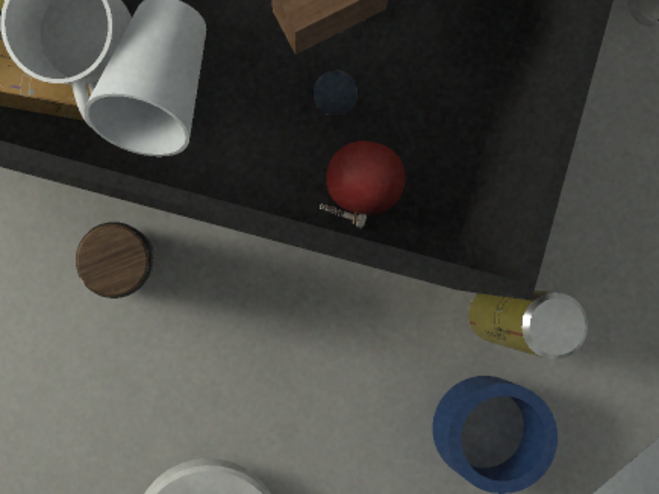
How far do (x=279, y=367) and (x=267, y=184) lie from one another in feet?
0.559

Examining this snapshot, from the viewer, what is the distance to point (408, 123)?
0.836 metres

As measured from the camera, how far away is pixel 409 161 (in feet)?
2.745

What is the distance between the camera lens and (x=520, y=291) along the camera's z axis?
67.9cm

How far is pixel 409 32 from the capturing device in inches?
32.95

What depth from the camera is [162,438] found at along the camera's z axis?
797 mm

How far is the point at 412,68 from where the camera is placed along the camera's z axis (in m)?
0.837

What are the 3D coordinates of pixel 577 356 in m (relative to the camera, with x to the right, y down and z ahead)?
(0.232, 0.104, 0.868)

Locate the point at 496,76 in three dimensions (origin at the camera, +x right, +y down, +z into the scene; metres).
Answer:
(0.152, -0.158, 0.851)

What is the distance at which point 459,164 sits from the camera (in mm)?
845

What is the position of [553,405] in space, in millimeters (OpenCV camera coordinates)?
(209, 150, 864)

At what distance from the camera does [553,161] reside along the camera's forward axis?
68.4 centimetres

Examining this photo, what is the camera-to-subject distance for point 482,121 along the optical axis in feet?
2.785
